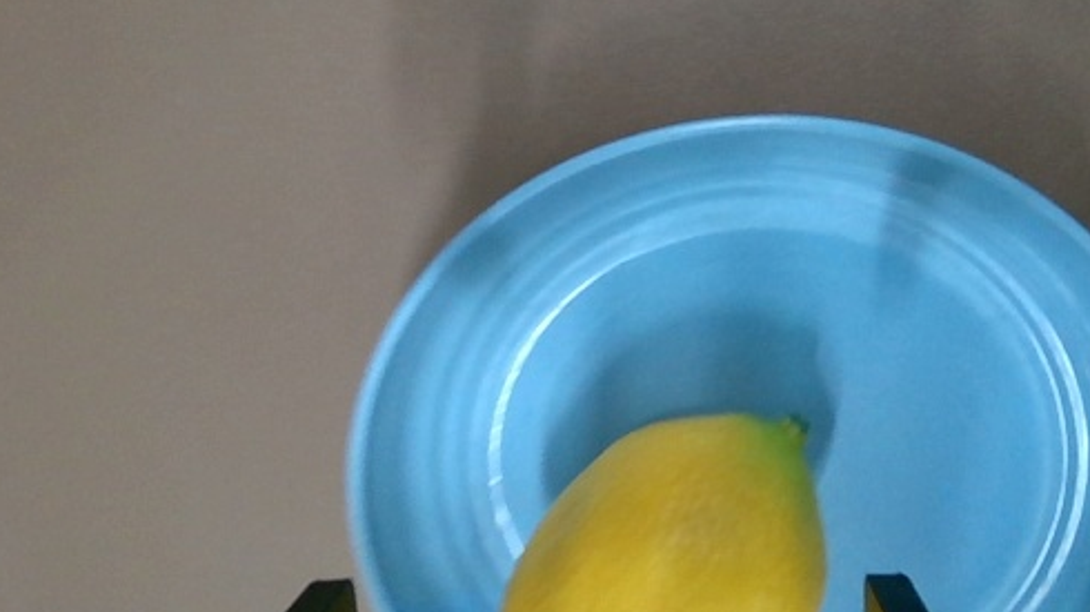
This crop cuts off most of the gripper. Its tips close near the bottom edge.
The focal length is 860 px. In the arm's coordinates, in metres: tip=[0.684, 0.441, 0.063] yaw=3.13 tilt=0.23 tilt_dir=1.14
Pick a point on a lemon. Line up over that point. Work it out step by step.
Lemon: at (666, 597)
Where the gripper would land: (613, 588)
Gap right in the picture ≈ 0.011 m
Gap up in the picture ≈ 0.001 m
Picture right, in the arm's axes = (cos(yaw), sin(yaw)) = (cos(3.13), sin(3.13)) = (-1.000, 0.012)
Picture up, in the arm's axes = (-sin(yaw), cos(yaw)) = (-0.012, -1.000)
Move = gap right × picture right + gap up × picture up = 0.011 × (-1.000, 0.012) + 0.001 × (-0.012, -1.000) = (-0.011, -0.001) m
Goal = tip + move = (0.684, 0.441) + (-0.011, -0.001) = (0.673, 0.440) m
Distance to move = √((-0.011)² + (-0.001)²) = 0.011 m
Already lined up (within 0.02 m)? 0.011 < 0.02, so yes
